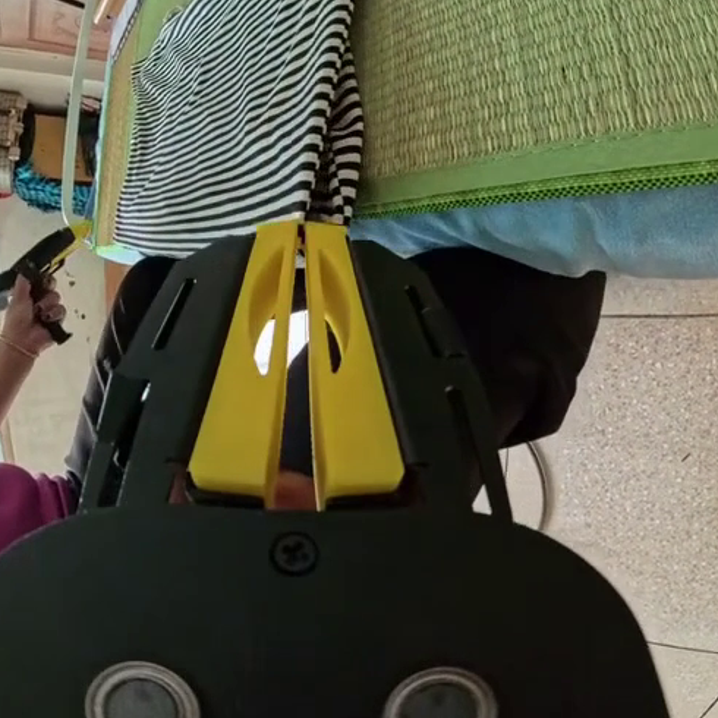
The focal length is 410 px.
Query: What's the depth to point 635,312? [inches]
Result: The camera is 24.1 inches from point 635,312.
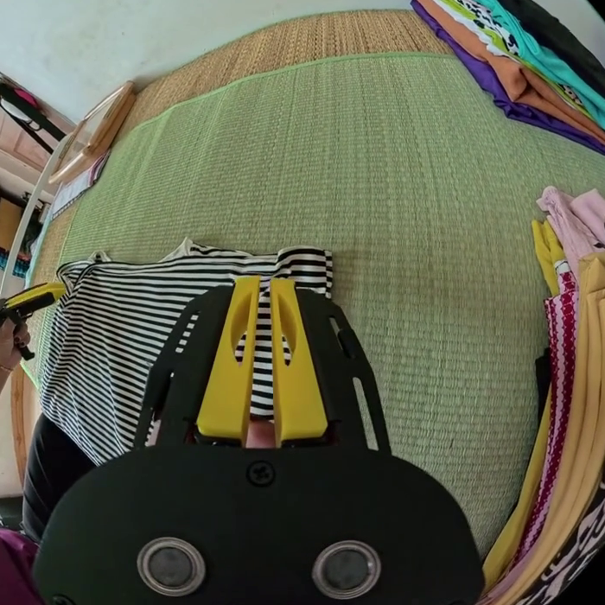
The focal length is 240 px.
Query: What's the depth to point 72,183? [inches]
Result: The camera is 20.2 inches from point 72,183.
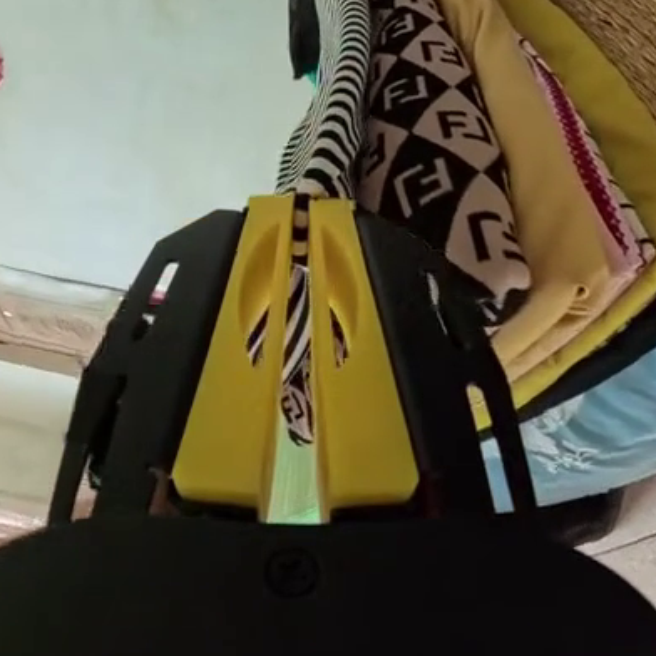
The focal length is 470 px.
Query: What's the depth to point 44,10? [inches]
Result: The camera is 36.1 inches from point 44,10.
